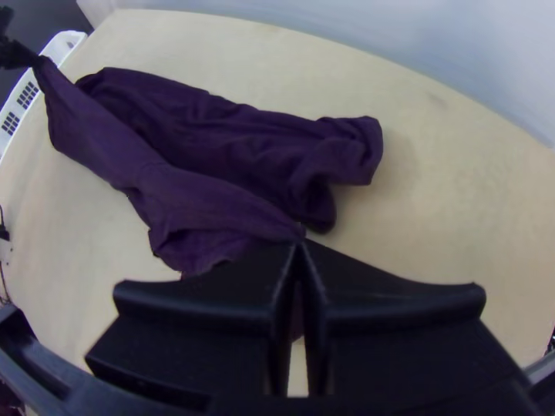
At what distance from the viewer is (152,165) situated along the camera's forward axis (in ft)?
0.83

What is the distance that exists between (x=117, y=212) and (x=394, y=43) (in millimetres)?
559

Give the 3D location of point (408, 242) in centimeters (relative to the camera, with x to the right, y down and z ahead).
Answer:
(14.2, 4.1, 26.4)

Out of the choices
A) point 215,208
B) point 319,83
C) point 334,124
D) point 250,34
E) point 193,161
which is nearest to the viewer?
point 215,208

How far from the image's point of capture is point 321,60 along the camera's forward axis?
1.134 ft

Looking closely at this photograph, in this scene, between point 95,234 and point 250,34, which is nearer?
point 95,234

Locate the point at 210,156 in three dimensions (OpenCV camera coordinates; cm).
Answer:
(-7.7, -5.7, 29.2)

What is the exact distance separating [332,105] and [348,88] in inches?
1.50

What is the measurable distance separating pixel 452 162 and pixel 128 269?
1.433 ft

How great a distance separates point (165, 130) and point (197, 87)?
0.330ft

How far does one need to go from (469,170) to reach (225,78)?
0.37 m

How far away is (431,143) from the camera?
0.29m

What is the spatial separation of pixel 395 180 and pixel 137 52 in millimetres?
534

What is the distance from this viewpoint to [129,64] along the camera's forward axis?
41.5 cm

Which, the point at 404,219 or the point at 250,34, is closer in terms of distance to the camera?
the point at 404,219

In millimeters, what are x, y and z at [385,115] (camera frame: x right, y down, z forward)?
(140, -119, 308)

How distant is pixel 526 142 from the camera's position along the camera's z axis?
0.864 feet

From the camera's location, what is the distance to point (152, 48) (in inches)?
16.40

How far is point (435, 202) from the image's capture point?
0.885ft

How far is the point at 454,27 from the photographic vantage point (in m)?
0.29

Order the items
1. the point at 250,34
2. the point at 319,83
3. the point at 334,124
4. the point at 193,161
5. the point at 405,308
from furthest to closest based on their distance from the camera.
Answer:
the point at 250,34 > the point at 319,83 > the point at 193,161 > the point at 334,124 > the point at 405,308

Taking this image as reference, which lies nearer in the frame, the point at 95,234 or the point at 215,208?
the point at 215,208

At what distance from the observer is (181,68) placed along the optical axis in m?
0.38
